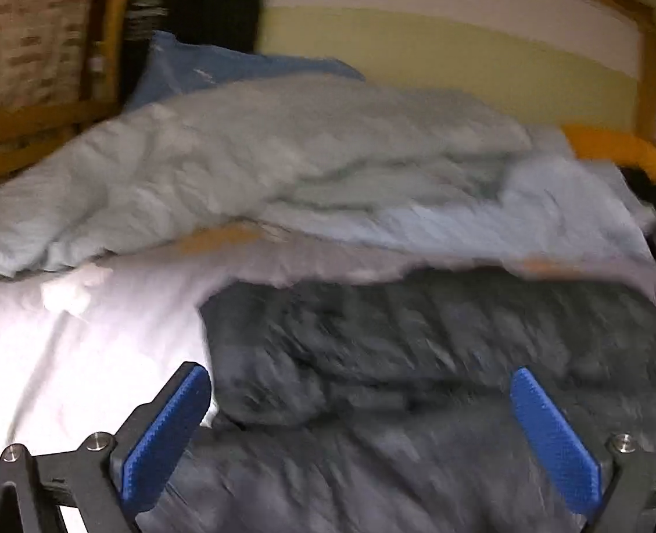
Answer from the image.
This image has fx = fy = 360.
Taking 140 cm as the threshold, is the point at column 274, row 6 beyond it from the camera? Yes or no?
no

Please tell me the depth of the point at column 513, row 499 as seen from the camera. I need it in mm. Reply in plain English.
The range from the camera to the point at column 513, row 499 is 137 mm.

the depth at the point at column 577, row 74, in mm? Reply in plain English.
The point at column 577, row 74 appears at a camera distance of 907 mm.

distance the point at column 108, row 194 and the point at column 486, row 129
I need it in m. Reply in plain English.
Going straight from the point at column 108, row 194 to the point at column 486, row 129 covers 0.798 m.

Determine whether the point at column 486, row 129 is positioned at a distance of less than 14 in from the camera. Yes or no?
no

